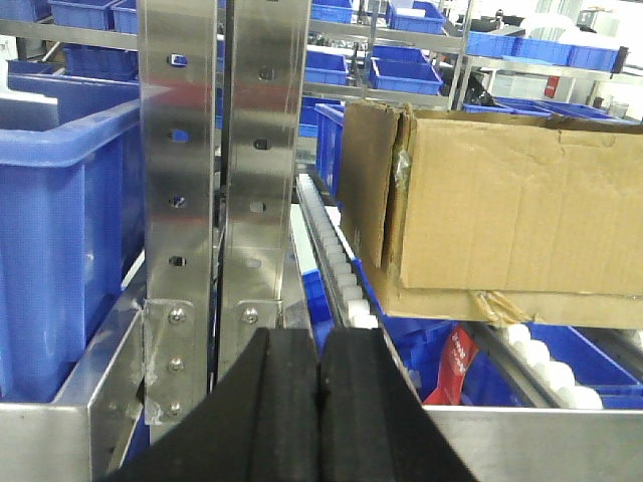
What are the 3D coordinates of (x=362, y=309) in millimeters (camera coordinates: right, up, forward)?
(51, -88, 480)

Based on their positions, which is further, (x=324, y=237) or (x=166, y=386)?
(x=324, y=237)

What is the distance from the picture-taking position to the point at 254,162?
360 millimetres

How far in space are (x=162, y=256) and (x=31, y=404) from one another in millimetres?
123

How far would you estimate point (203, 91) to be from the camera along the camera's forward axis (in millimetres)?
317

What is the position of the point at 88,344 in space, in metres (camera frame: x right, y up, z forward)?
(-0.149, -0.086, 0.338)

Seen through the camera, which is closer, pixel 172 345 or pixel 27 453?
pixel 27 453

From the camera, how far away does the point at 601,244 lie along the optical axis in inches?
18.72

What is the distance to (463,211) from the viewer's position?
44.5 cm

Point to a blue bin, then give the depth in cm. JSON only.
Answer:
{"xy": [61, 220], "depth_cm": 29.0}

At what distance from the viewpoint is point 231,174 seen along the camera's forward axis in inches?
14.28

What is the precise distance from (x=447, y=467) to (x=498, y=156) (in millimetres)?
404

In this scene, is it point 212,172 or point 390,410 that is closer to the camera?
point 390,410

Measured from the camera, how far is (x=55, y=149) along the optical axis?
0.255 m

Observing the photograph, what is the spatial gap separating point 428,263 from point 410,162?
0.096 m

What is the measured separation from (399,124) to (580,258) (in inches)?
8.72

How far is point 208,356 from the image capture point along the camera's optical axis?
410 millimetres

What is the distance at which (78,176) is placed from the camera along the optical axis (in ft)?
0.959
